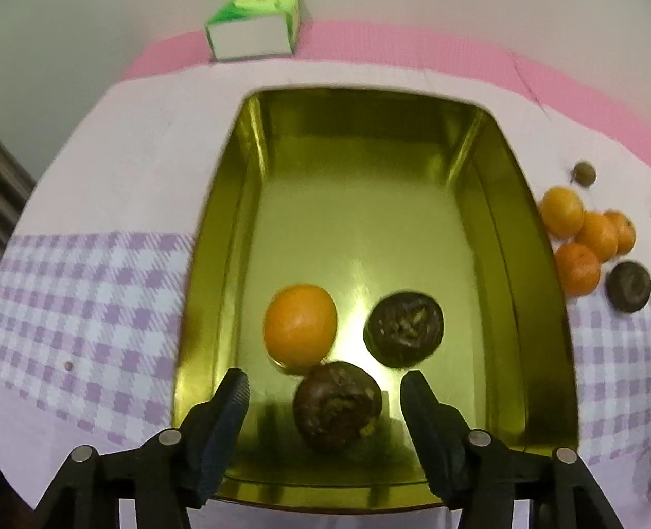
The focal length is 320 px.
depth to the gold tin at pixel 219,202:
0.160 m
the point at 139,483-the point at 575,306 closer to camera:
The point at 139,483
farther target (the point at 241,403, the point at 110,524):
The point at 241,403
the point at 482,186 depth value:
0.212 m
